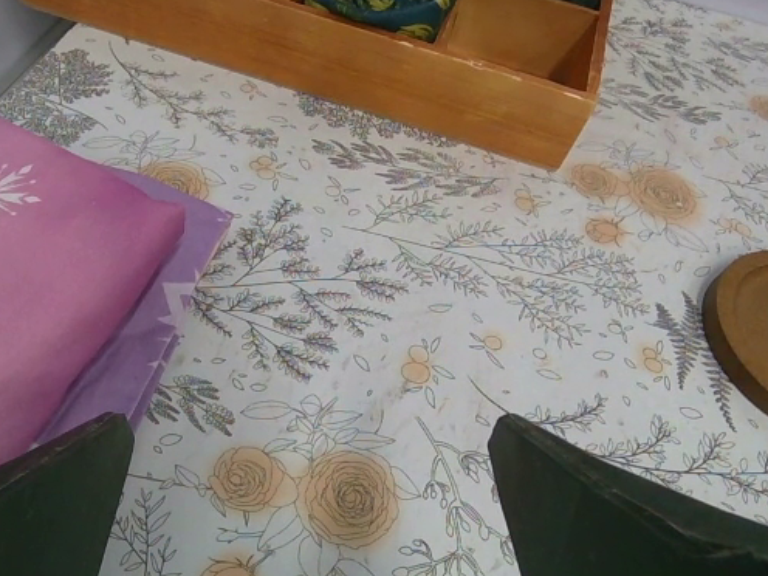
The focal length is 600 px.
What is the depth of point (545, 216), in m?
0.33
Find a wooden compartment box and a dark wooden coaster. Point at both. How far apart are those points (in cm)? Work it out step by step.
Wooden compartment box: pixel (504, 82), depth ≈ 31.3 cm
Dark wooden coaster: pixel (759, 307), depth ≈ 29.8 cm
Offset across the image ≈ 17.2 cm
Depth offset = 31.3 − 29.8 = 1.5 cm
Total distance = √(offset across the image² + depth offset²) = √(17.2² + 1.5²) = 17.3 cm
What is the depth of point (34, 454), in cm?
11.4
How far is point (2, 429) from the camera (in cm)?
20.5
